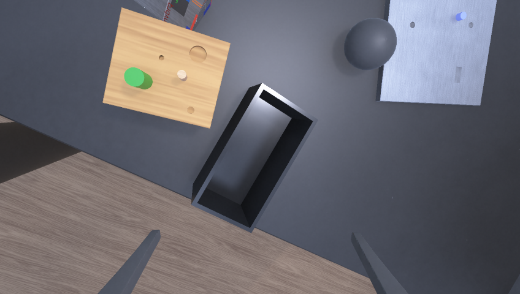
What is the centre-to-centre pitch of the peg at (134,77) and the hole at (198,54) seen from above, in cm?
5.0 centimetres
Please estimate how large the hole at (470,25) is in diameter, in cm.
0.8 centimetres
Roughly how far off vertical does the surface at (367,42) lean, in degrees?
52°
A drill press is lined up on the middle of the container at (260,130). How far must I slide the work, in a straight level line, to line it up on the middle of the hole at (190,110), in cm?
7.8 centimetres
